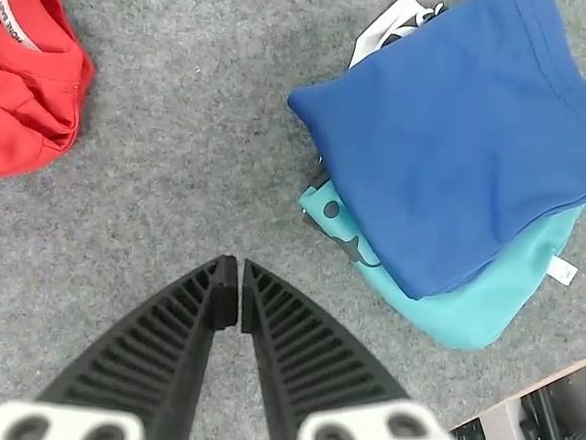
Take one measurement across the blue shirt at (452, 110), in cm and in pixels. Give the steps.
Actual span ≈ 12.9 cm
Opposite edges: (413, 35), (518, 234)
Apparent span = √((518 − 413)² + (234 − 35)²) = 225 px
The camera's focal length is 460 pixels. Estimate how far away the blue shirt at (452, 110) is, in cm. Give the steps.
Depth = focal length × actual span / apparent span = 460 × 12.9 / 225 = 26.4 cm
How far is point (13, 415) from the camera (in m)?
0.071
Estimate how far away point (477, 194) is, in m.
0.261
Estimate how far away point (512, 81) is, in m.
0.272
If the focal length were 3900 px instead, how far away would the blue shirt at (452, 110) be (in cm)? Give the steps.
Depth = focal length × actual span / apparent span = 3900 × 12.9 / 225 = 223.6 cm
